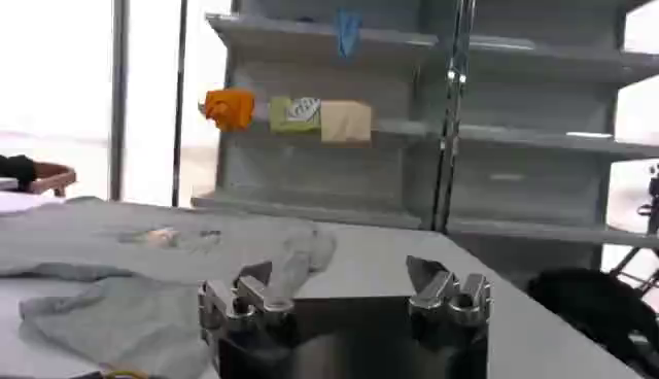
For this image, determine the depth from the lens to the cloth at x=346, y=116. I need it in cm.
About 128.6 cm
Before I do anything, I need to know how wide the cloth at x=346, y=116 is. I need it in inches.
About 7.3 in
